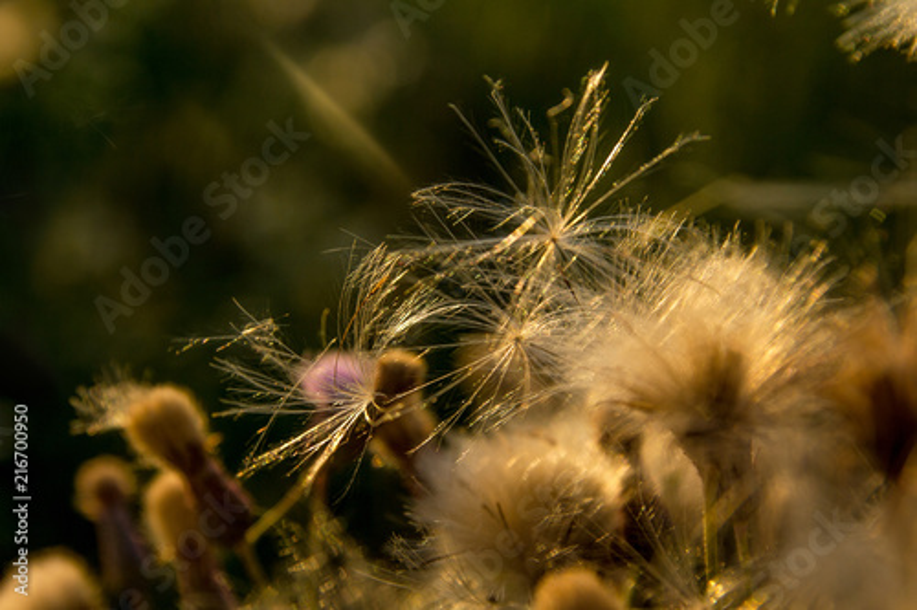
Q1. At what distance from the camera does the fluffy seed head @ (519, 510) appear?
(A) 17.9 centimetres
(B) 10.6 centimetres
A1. (A)

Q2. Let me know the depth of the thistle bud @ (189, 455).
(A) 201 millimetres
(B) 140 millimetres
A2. (A)

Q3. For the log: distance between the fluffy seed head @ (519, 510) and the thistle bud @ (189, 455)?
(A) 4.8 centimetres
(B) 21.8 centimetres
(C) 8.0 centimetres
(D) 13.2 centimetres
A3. (A)

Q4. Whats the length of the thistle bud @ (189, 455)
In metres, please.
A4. 0.022 metres

